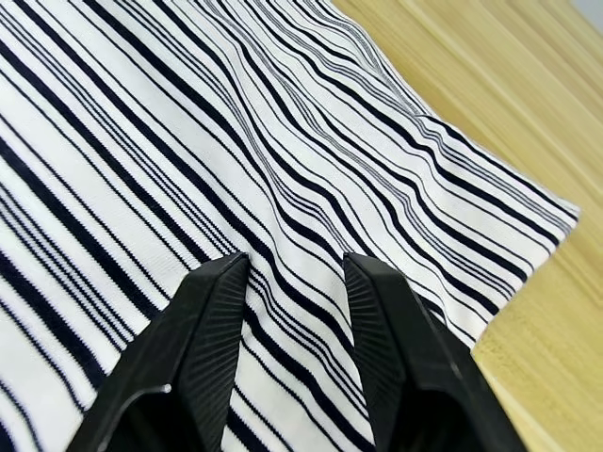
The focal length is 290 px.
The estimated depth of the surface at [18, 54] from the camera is 108 mm.
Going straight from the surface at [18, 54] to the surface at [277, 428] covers 171 mm.
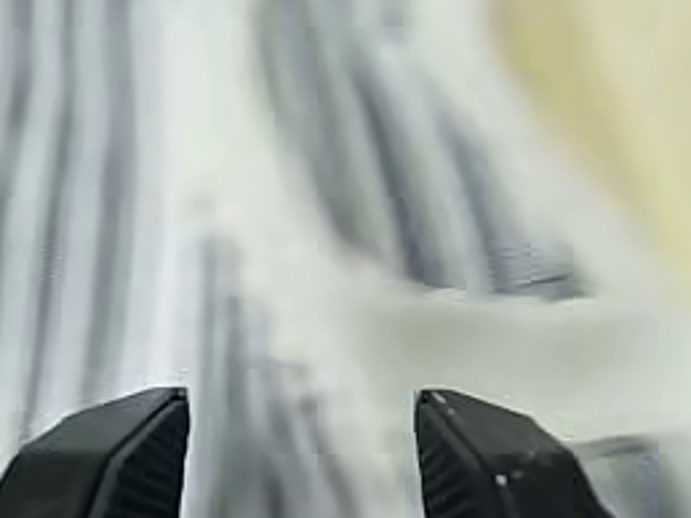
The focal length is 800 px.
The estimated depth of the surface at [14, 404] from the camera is 129 mm.
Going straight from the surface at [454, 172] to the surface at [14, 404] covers 85 mm.
